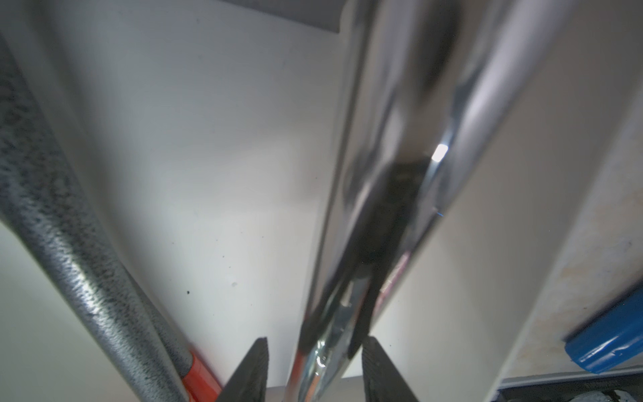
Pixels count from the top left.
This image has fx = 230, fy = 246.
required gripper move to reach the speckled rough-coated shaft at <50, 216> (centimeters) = 10 left, 5 up, 1 forward
